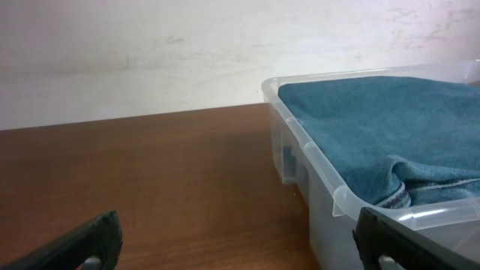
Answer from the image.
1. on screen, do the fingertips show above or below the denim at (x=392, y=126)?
In the photo, the fingertips are below the denim at (x=392, y=126).
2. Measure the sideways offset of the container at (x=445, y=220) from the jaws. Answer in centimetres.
Roughly 12.1 centimetres to the right.
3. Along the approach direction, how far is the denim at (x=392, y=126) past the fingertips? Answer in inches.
6.9 inches more.
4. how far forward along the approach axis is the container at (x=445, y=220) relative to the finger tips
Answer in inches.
About 1.3 inches, forward only.
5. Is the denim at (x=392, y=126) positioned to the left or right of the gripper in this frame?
Right, I think.
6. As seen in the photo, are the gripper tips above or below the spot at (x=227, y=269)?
The gripper tips appear above the spot at (x=227, y=269) in the photo.
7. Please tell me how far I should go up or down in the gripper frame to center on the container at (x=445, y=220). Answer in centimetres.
The gripper should go 3.4 centimetres down.
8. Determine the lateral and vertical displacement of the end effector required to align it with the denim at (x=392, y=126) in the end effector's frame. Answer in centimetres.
Go 16.8 centimetres to the right and 3.6 centimetres down.
